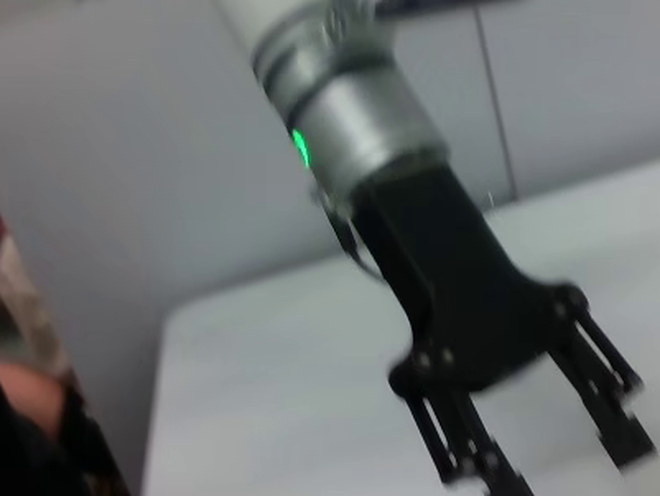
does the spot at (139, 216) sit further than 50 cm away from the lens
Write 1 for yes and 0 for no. 1
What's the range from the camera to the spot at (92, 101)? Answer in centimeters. Around 74.1 cm
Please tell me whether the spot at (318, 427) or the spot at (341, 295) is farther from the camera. The spot at (341, 295)
